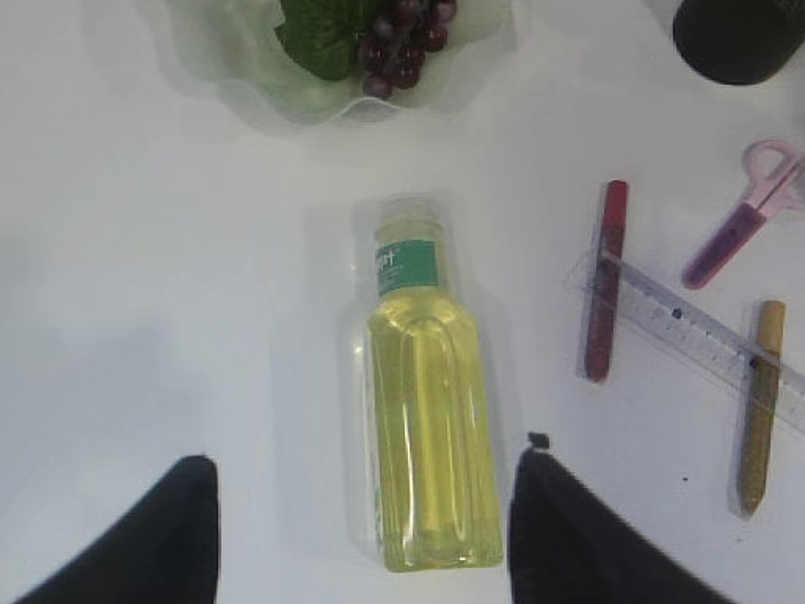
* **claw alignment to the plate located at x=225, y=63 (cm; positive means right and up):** [-8, 4]
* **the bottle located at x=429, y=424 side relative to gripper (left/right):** right
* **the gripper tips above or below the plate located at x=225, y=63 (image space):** below
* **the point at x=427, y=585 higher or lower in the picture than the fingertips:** lower
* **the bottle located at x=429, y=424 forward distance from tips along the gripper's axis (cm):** 25
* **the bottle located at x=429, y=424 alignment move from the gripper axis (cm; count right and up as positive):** [4, -13]
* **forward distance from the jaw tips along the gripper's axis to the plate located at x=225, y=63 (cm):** 41
